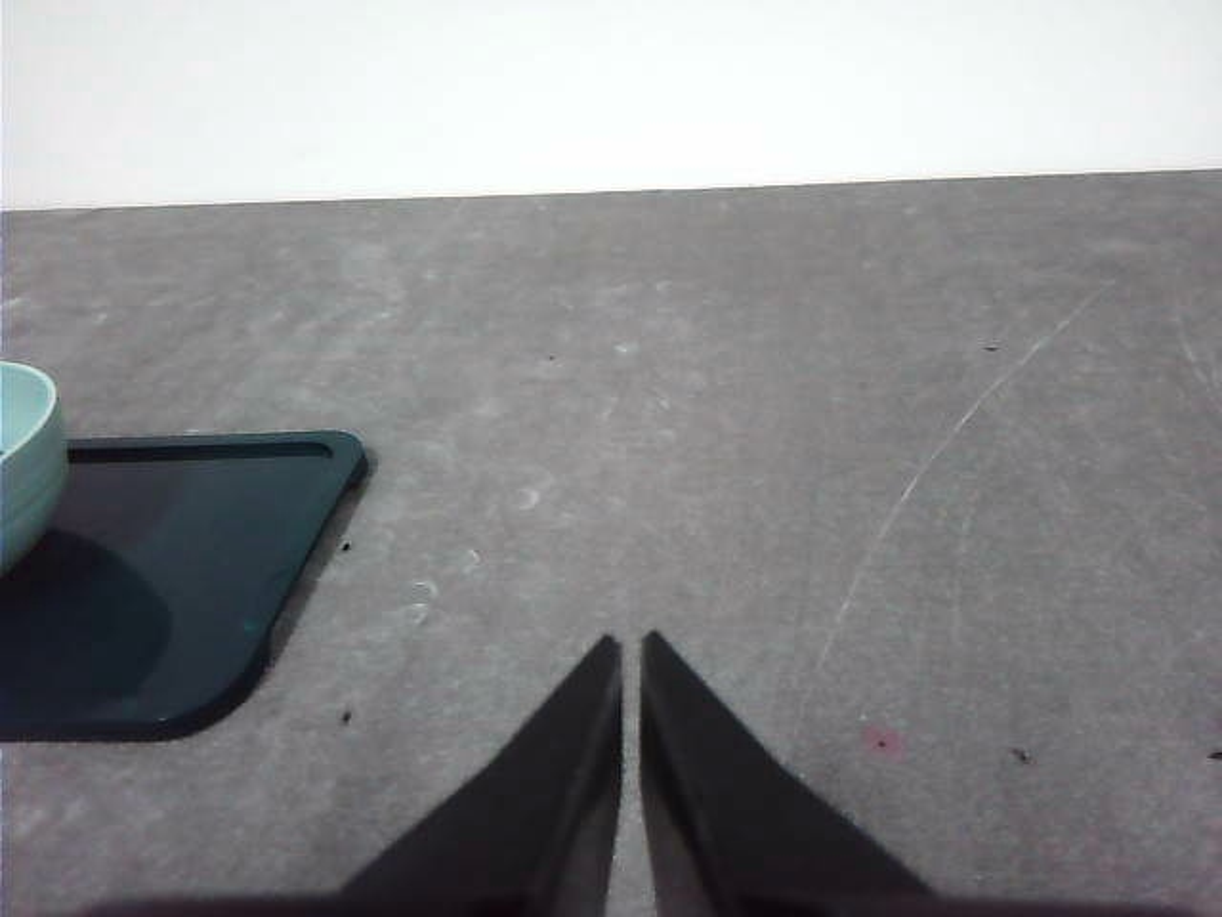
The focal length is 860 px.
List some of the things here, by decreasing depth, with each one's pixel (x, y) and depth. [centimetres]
1. black plastic tray: [159, 581]; 31.4 cm
2. light green bowl: [33, 459]; 29.5 cm

